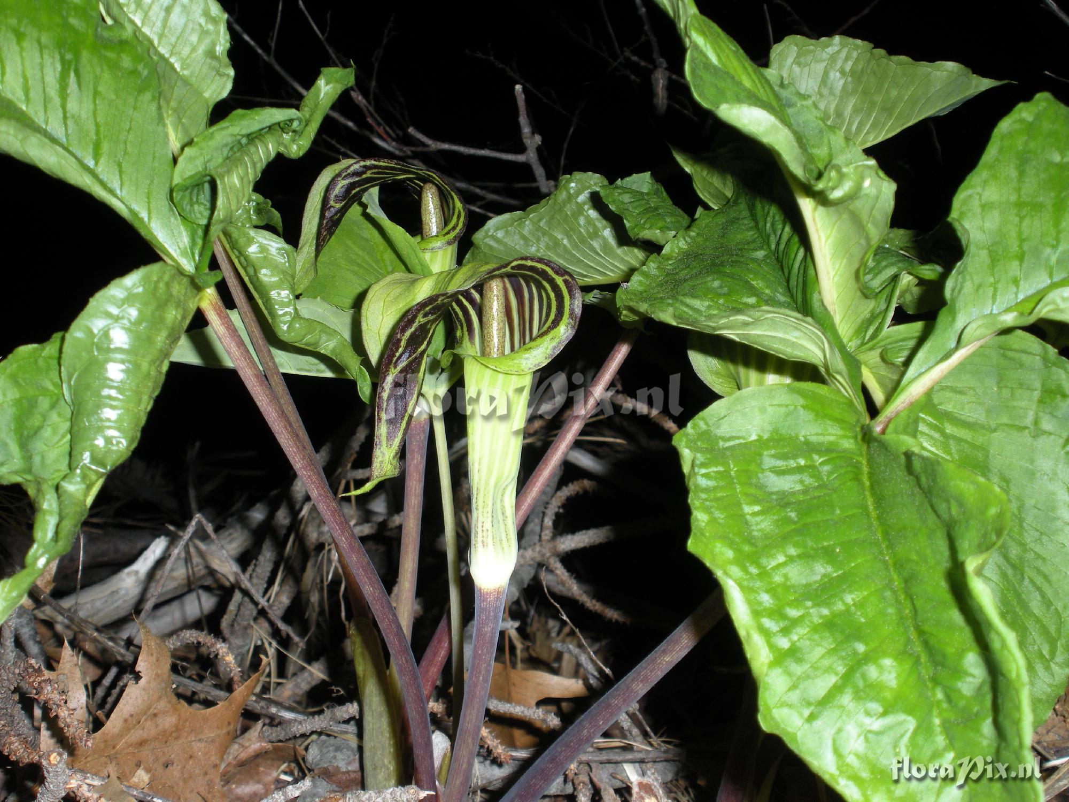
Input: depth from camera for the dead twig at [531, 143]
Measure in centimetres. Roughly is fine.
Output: 36
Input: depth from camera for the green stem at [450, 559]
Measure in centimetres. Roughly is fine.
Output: 27
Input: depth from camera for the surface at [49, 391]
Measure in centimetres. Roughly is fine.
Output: 19
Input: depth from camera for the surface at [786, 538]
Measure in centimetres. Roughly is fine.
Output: 18
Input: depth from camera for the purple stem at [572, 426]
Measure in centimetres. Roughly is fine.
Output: 28
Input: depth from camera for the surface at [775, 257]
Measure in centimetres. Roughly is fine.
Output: 22
